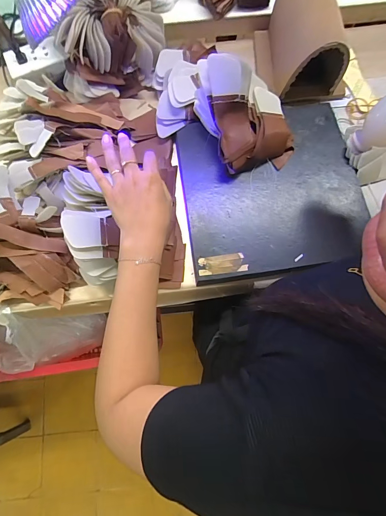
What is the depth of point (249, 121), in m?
0.441
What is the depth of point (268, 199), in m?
0.528
